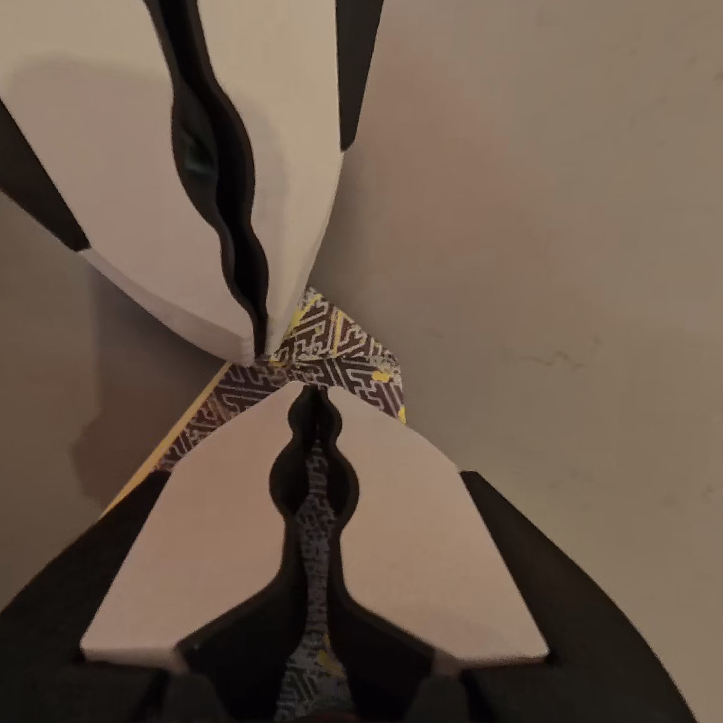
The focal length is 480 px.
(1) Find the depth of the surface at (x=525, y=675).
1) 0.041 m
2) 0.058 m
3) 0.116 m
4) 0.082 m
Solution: 2
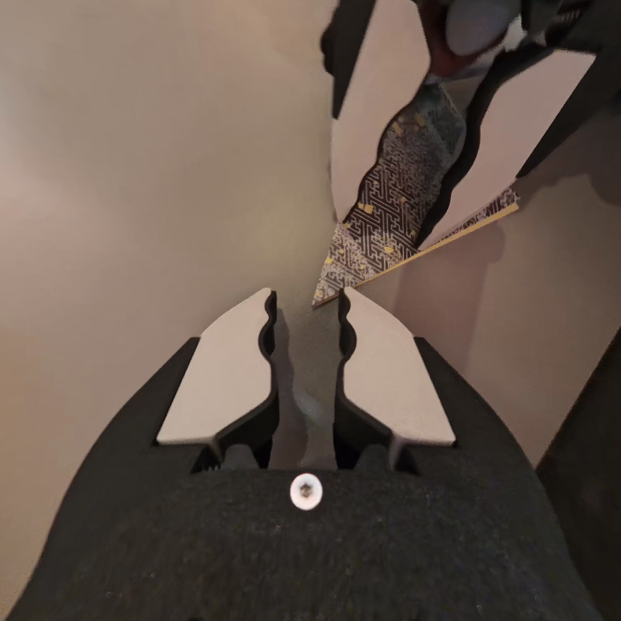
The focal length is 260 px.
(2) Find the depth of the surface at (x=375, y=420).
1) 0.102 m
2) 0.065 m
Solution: 2
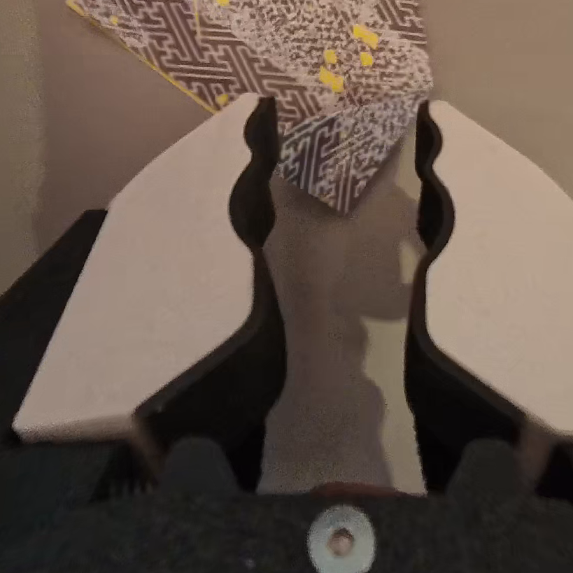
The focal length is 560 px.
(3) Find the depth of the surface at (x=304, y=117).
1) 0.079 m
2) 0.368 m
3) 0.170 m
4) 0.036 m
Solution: 3
